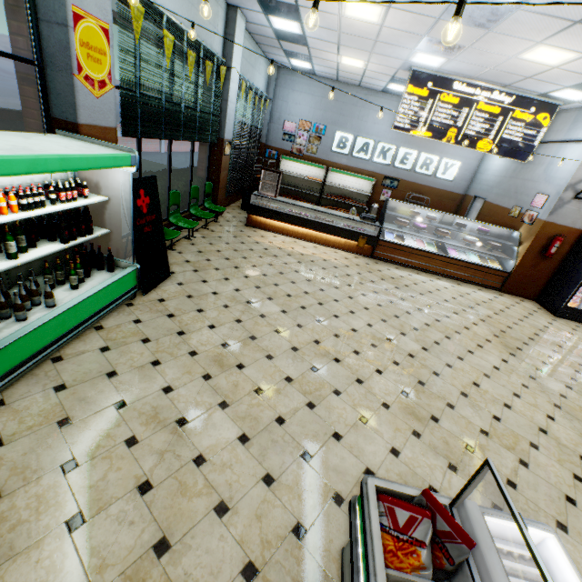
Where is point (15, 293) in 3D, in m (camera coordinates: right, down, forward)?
(-2.60, 0.02, 2.74)

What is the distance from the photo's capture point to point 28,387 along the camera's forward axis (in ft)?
9.17

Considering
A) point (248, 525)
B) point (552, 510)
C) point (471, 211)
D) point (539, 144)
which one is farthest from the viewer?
point (471, 211)

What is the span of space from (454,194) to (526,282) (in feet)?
18.6

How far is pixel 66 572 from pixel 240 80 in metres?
10.9

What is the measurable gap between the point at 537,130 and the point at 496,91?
160 cm

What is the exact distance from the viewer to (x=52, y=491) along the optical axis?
213 cm

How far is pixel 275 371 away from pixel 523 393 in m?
3.91

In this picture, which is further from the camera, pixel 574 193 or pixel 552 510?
pixel 574 193

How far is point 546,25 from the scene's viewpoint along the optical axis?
4488mm

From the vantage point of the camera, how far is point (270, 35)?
26.5ft

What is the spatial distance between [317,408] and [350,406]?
0.43 meters

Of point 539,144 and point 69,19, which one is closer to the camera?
point 69,19

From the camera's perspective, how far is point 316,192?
13258 mm

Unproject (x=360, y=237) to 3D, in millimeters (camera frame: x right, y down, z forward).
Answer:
(2062, -1577, 8625)

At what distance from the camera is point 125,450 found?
98.1 inches

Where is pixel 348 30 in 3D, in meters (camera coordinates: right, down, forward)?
(1.29, -5.82, 6.50)

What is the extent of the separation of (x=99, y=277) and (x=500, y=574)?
15.1 feet

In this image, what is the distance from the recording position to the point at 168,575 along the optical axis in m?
1.88

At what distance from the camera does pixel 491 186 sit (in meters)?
10.7

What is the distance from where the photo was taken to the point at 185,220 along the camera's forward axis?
21.5 ft

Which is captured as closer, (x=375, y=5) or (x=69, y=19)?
(x=69, y=19)

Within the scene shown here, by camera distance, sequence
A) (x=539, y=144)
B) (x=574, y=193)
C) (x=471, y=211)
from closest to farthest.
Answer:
1. (x=574, y=193)
2. (x=539, y=144)
3. (x=471, y=211)
